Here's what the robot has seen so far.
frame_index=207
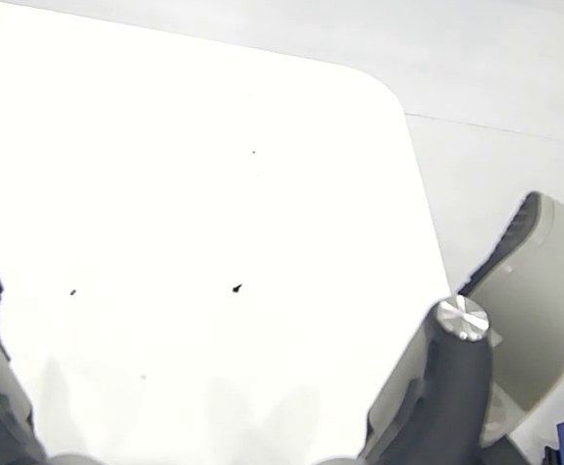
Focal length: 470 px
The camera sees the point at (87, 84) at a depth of 338 mm.
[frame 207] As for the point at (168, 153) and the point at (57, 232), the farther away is the point at (168, 153).
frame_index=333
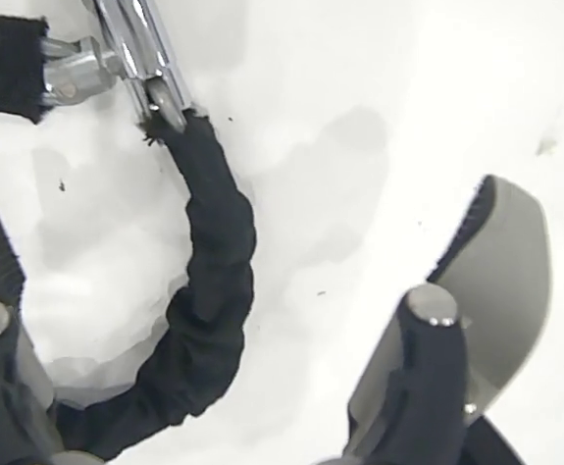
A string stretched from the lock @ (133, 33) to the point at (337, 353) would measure 158 mm.
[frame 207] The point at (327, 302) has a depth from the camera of 296 mm.
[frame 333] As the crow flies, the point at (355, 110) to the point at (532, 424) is 207 mm.
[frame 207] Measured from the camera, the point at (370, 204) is 349 mm away.
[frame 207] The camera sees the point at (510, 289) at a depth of 89 mm.
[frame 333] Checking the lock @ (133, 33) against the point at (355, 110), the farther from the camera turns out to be the point at (355, 110).
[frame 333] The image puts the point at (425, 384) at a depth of 75 mm.
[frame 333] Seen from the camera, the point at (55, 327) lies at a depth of 179 mm.
